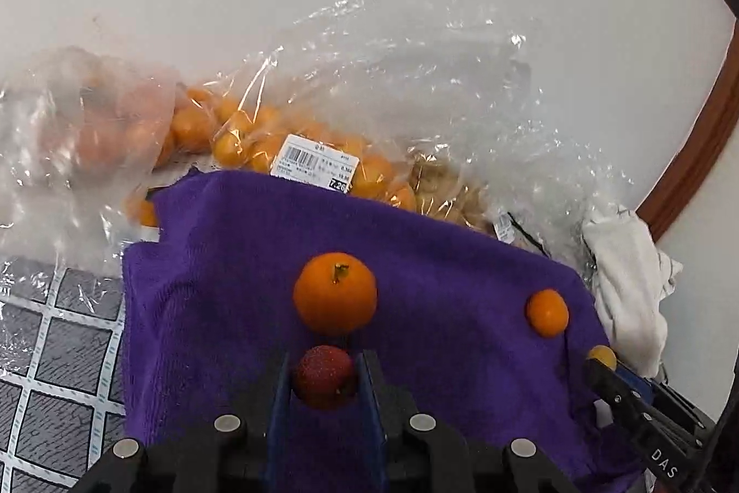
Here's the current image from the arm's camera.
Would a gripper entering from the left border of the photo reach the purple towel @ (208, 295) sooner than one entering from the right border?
Yes.

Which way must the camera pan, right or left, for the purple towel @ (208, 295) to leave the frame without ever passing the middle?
Right.

